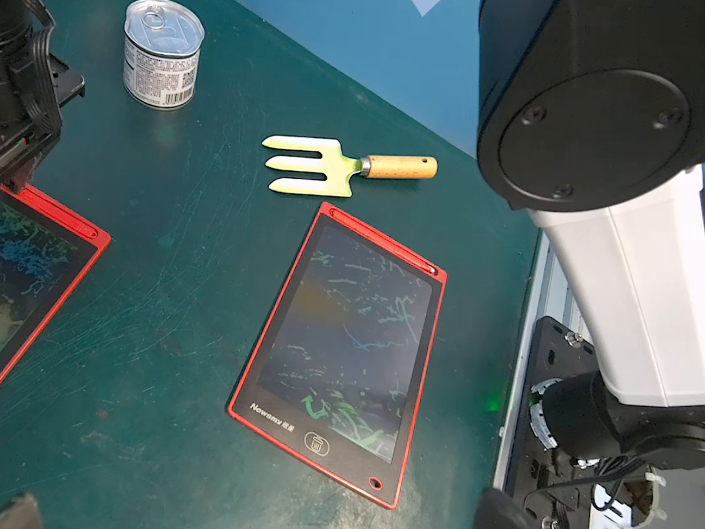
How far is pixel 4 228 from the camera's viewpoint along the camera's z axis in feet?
0.926

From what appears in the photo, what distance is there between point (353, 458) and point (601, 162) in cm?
25.7

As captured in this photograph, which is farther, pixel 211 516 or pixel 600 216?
pixel 211 516

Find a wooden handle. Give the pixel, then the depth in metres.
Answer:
(402,168), 0.488 metres

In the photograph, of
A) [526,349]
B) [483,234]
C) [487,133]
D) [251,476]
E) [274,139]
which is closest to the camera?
[487,133]

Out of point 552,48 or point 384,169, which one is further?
point 384,169

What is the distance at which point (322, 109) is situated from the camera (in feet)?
1.640

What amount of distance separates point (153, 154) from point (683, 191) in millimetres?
360

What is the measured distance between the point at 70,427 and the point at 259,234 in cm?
20.7

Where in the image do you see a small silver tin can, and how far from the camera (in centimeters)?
[164,52], 35.5 centimeters

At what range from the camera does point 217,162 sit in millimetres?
400

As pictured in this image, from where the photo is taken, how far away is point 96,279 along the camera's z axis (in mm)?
301

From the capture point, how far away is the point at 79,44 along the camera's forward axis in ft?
1.265

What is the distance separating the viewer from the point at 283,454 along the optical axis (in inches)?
12.49

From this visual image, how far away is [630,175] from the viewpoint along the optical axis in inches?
6.67

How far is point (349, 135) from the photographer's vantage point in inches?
19.66

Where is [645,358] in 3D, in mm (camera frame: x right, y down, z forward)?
(159, 49, 291)

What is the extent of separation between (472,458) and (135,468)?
0.268 m

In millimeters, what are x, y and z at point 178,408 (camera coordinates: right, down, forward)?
(-125, 96, 294)
